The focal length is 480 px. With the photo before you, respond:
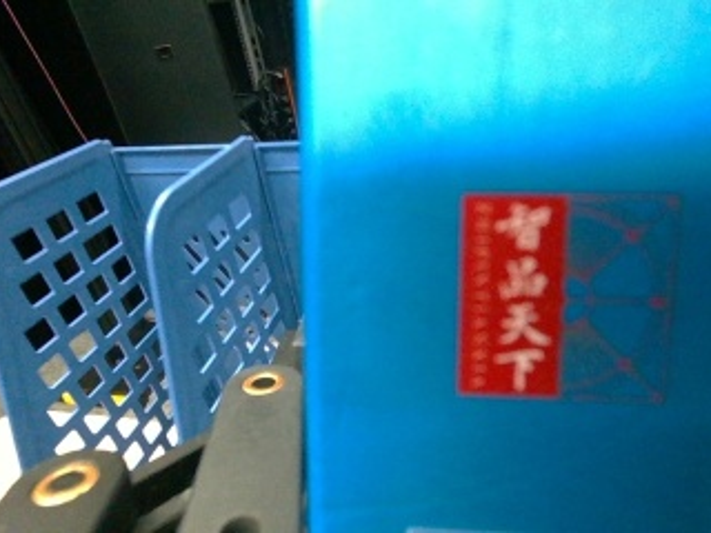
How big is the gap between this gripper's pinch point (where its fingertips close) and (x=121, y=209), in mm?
209

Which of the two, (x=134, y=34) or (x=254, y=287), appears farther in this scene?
(x=134, y=34)

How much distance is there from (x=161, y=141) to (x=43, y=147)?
0.950 ft

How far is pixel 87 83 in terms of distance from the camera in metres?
1.318

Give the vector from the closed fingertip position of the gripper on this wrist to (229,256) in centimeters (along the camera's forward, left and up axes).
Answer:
(10.3, 7.1, 1.1)

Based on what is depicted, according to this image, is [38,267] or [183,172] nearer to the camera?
[38,267]

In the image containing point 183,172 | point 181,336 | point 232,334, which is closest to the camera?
point 181,336

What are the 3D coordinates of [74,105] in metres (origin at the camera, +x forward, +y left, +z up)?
(1.311, 0.731, 0.422)

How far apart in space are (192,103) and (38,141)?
39.3 cm

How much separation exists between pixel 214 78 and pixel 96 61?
29.5 centimetres

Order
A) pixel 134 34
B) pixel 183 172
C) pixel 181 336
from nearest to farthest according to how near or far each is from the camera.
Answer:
1. pixel 181 336
2. pixel 183 172
3. pixel 134 34

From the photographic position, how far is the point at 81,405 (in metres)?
0.243

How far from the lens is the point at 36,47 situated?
1.224 m

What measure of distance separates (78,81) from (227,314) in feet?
4.476

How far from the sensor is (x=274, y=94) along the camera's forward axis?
72.67 inches

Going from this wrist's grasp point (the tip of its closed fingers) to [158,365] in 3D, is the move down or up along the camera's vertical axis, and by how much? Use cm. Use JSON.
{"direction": "down", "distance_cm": 5.2}

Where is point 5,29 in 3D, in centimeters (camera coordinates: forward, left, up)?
(117.2, 80.6, 54.8)

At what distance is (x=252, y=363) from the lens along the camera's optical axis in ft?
0.773

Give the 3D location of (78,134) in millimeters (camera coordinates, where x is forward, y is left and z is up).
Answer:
(1336, 733, 353)

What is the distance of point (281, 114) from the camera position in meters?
1.891

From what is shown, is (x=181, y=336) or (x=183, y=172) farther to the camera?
(x=183, y=172)

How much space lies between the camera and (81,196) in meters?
0.241

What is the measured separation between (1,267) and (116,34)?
1.341m

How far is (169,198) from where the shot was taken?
6.94 inches

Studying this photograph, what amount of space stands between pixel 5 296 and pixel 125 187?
0.262 feet

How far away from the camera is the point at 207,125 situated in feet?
4.788
